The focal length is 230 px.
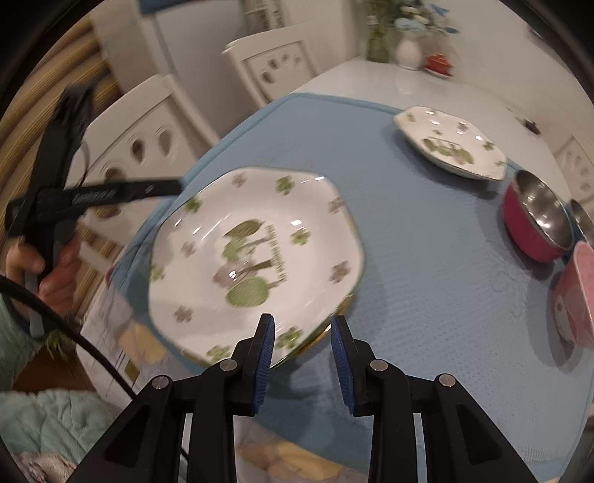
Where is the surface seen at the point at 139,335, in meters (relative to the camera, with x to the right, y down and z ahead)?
(-0.163, 0.073, 0.185)

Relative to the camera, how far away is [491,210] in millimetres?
207

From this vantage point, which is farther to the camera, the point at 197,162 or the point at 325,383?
the point at 197,162

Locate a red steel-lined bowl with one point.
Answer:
(535, 227)

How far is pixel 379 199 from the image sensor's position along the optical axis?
22.8 centimetres

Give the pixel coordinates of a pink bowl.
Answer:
(577, 294)

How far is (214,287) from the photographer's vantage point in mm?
186

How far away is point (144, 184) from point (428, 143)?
351 millimetres

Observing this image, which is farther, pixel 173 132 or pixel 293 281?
pixel 173 132

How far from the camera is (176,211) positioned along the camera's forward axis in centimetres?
19.9

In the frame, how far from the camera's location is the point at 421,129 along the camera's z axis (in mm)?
279

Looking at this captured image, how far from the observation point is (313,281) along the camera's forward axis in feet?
0.576

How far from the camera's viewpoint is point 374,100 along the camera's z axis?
1.185ft

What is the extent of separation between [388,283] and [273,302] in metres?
0.097

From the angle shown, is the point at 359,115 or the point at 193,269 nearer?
the point at 193,269

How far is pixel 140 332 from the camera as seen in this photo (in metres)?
0.187

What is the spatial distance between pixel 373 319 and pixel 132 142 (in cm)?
43.4

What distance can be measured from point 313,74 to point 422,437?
85.7cm

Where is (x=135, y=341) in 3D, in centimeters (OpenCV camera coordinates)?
(-16.8, 7.9, 18.3)
